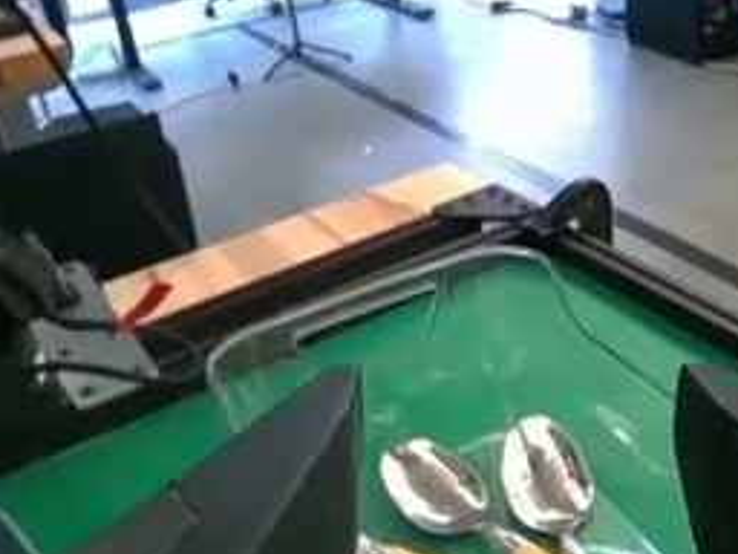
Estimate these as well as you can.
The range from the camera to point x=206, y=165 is 11 feet.
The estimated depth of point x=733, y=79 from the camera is 11 feet.
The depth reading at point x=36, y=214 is 5 feet.
